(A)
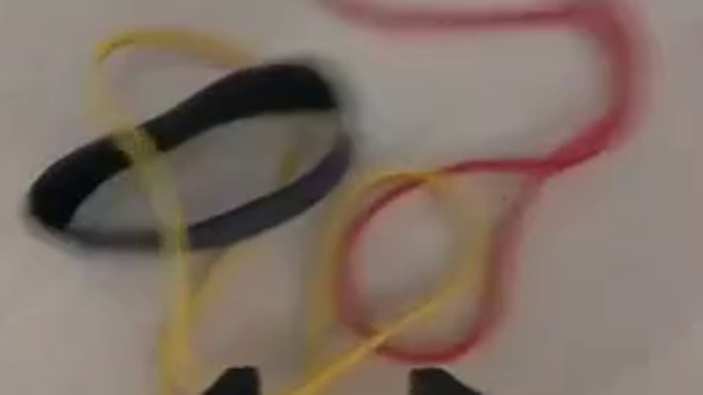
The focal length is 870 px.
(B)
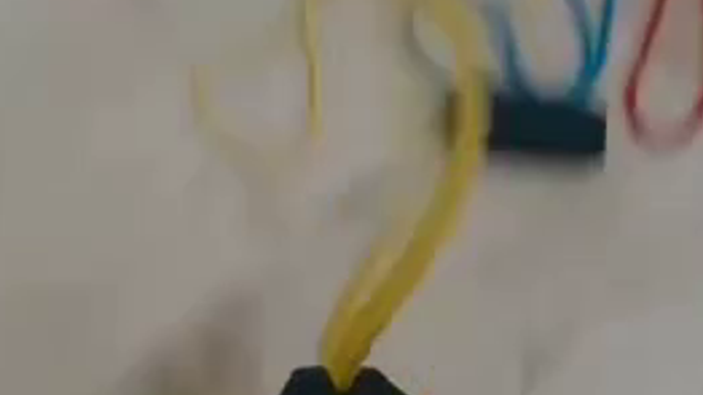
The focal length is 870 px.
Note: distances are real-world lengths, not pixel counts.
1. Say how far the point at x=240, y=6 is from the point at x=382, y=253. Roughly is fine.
About 4 in
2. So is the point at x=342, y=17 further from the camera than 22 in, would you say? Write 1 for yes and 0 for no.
0
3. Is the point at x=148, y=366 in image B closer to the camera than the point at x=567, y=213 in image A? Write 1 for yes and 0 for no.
0
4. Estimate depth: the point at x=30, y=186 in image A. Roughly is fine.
About 6 in
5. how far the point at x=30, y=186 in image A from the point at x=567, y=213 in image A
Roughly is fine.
About 4 in
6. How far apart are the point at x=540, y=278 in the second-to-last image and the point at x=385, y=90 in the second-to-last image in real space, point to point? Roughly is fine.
About 2 in
